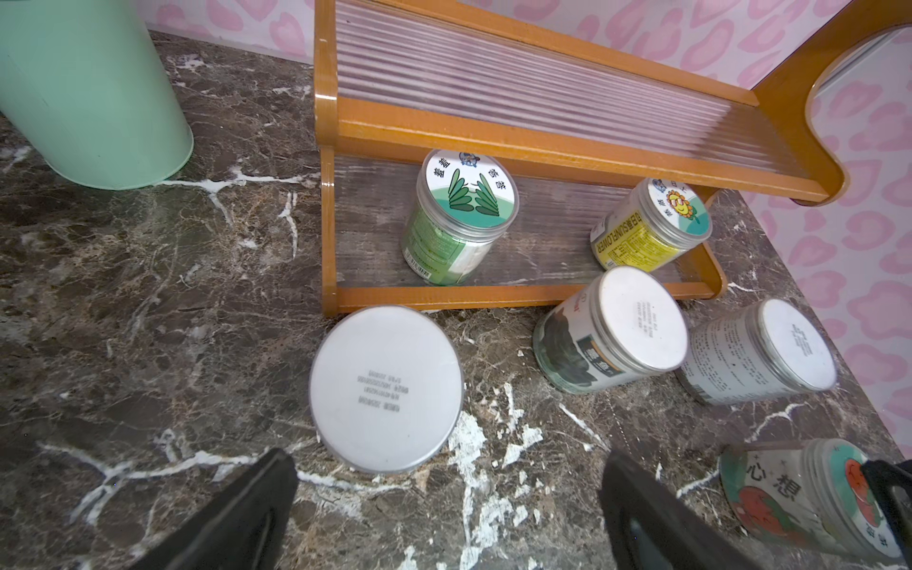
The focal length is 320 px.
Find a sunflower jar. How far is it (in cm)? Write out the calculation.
Location: (660, 222)
Endpoints: (628, 195), (668, 261)
Size in the image = √((668 - 628)² + (261 - 195)²) = 77 px
Physical size ≈ 7.9 cm
Distance = focal length · physical size / size in the image = 320 · 7.9 / 77 = 32.8 cm
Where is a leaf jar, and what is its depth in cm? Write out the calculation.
Location: (467, 206)
Endpoints: (414, 208), (505, 232)
Size in the image = √((505 - 414)² + (232 - 208)²) = 94 px
Physical size ≈ 7.3 cm
Distance = focal length · physical size / size in the image = 320 · 7.3 / 94 = 24.9 cm
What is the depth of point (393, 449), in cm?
16.1
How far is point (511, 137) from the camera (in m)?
0.196
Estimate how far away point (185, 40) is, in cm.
36.0
